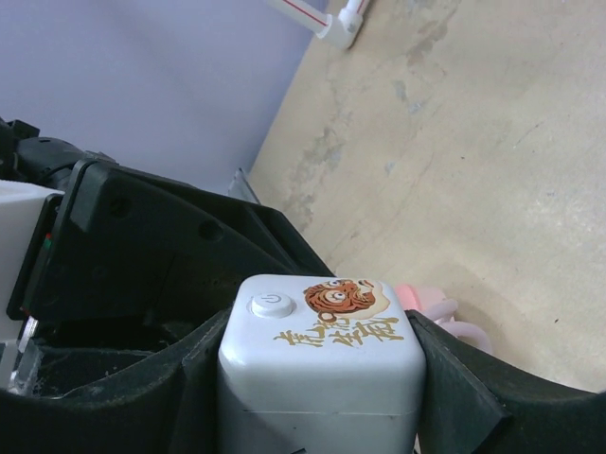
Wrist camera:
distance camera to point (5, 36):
57 cm
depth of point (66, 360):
15 cm
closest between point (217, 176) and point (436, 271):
point (436, 271)
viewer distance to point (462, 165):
37 cm
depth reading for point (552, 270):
28 cm
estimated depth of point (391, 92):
48 cm
